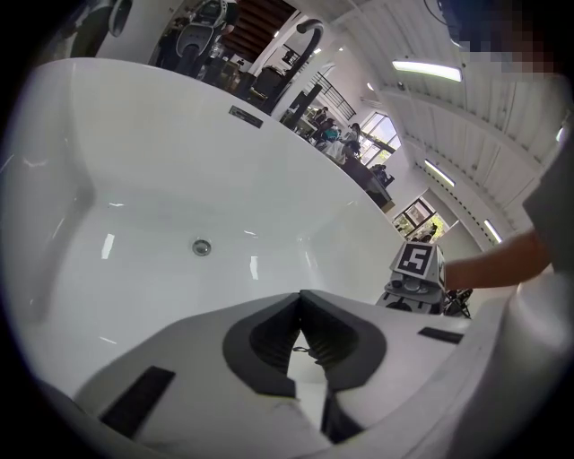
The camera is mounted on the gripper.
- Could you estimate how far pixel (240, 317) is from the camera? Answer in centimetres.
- About 6.8 cm
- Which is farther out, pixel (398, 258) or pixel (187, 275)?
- Pixel (187, 275)
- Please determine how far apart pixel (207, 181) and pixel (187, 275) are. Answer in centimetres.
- About 33.8 cm
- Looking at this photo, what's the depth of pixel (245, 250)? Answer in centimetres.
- About 58.3 cm
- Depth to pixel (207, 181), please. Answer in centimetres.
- About 41.9 cm
